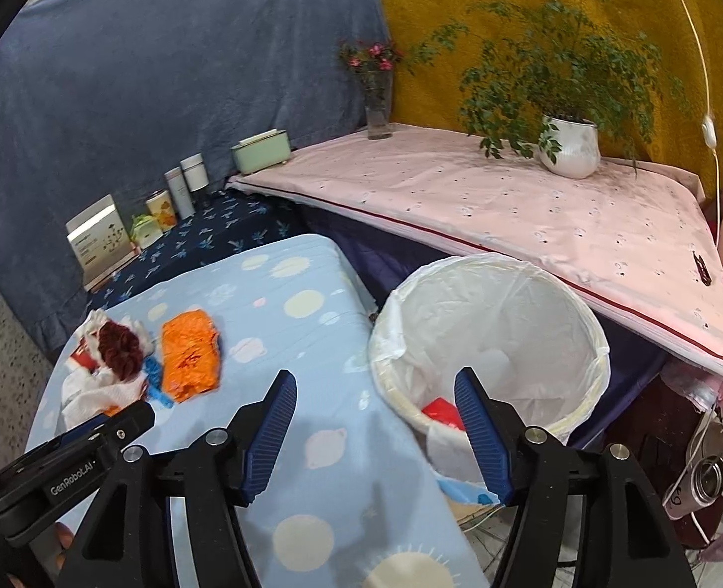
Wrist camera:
I want to know how far the surface at 495,353 is from the camera. Roughly is fine. 43 cm
Estimate the distance between the camera and the surface at 358,121. Roughly is fine. 121 cm
Say the depth of the surface at 601,352. Roughly is fine. 23 cm
The surface at 209,278 is how far from the camera? Roughly is fine. 50 cm
depth of the surface at 388,112 relative to the surface at 331,302, how much more
Roughly is fine. 72 cm
Are the camera and the surface at 354,93 separated by more than 47 cm? Yes
Estimate the true distance between the surface at 209,278 and the surface at 495,353. Roughly is fine. 50 cm
